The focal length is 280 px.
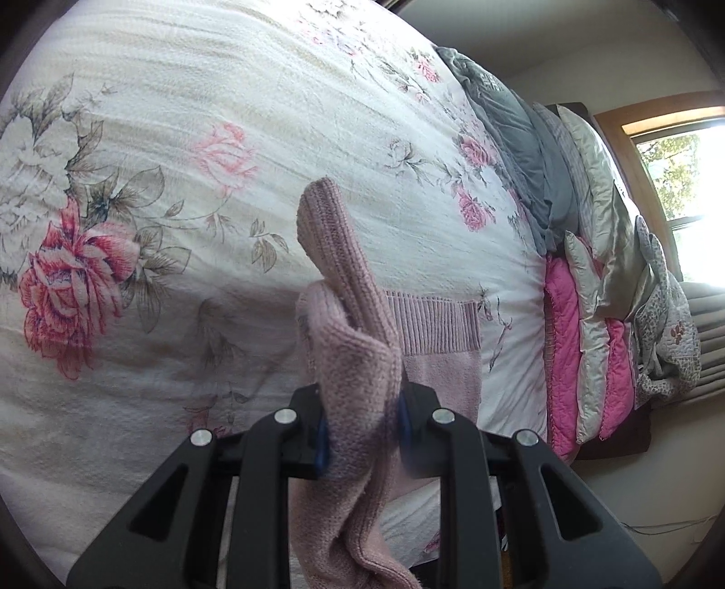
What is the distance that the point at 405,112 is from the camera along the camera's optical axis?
0.431m

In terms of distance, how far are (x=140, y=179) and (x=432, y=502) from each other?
0.544 meters

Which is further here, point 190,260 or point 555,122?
point 555,122

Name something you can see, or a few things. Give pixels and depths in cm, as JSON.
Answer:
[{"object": "floral bedspread", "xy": [227, 113], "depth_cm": 20.7}]

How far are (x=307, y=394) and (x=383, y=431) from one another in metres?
0.033

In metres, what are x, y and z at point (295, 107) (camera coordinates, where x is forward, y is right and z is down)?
(0.273, -0.083, -0.231)

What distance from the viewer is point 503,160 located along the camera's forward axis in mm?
692

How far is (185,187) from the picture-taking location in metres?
0.183

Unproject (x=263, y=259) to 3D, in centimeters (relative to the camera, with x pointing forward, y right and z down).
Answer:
(24.3, -9.3, -3.5)

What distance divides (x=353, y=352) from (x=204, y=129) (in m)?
0.244

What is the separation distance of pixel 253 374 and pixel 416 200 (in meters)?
0.323

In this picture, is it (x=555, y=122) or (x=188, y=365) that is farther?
(x=555, y=122)

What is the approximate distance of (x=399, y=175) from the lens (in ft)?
1.243

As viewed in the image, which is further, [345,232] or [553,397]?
[553,397]

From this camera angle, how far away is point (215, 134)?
0.656 feet

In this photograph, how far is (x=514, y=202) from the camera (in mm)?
637

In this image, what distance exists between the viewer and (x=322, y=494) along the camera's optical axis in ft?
0.324

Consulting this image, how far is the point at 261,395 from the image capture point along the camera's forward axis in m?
0.227
